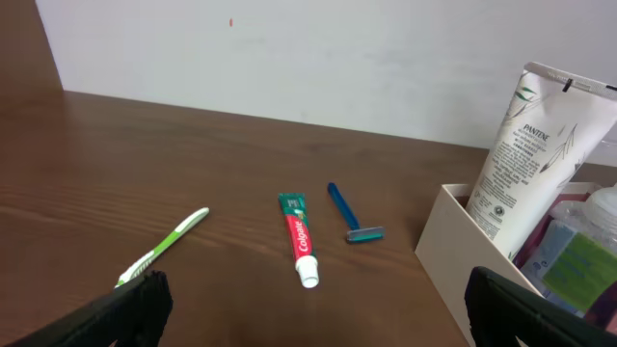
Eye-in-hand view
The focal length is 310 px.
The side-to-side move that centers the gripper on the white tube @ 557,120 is 16.8 centimetres right.
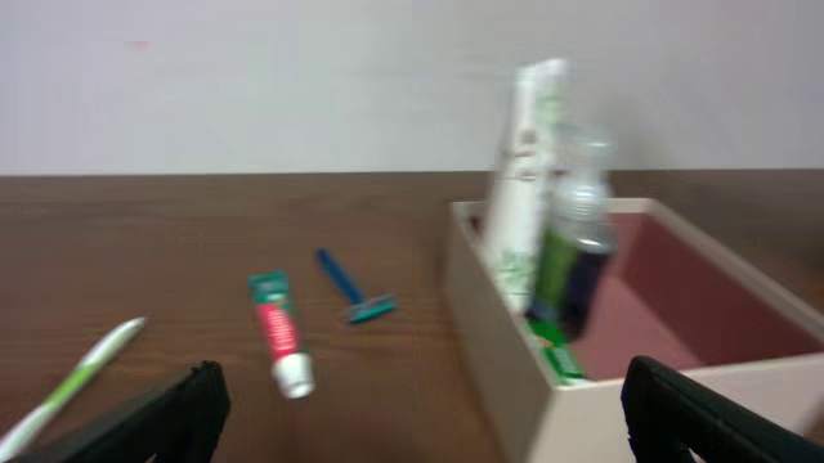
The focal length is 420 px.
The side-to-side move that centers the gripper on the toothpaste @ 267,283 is 13.1 centimetres left.
